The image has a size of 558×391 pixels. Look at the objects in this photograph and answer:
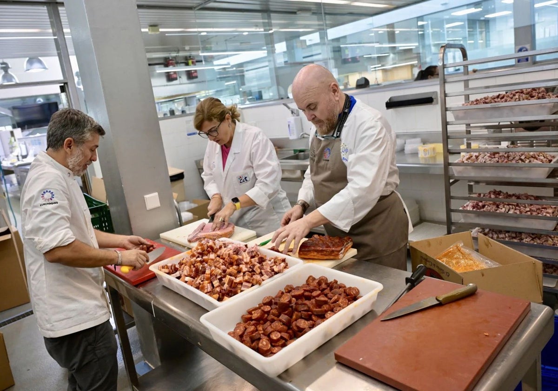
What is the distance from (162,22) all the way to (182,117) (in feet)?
7.04

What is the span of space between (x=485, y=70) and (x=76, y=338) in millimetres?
3813

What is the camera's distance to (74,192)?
204cm

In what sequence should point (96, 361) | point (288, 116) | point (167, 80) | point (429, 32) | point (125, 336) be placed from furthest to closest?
point (167, 80) > point (288, 116) > point (429, 32) > point (125, 336) > point (96, 361)

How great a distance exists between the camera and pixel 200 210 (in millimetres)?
5211

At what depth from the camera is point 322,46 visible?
213 inches

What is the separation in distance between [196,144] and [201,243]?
181 inches

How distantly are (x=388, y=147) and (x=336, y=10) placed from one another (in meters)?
3.90

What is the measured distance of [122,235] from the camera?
2.51 meters

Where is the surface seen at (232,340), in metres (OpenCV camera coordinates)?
(-0.15, 0.46, 1.30)

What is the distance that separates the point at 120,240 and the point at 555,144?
3.02 m

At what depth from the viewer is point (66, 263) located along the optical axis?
74.6 inches

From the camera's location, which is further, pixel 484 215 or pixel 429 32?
pixel 429 32

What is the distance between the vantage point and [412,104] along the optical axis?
4125 millimetres

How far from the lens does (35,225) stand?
71.8 inches

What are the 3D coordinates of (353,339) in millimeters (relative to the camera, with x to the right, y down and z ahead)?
(234, 449, 1280)

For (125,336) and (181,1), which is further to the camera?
(181,1)

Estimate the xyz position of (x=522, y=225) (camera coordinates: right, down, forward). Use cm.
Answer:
(167, 21, 279)

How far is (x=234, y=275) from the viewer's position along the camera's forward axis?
1776 millimetres

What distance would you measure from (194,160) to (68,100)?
2.07 m

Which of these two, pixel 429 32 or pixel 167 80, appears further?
pixel 167 80

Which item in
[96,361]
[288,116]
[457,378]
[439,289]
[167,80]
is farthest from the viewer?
[167,80]

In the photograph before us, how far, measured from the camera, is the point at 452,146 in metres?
3.95
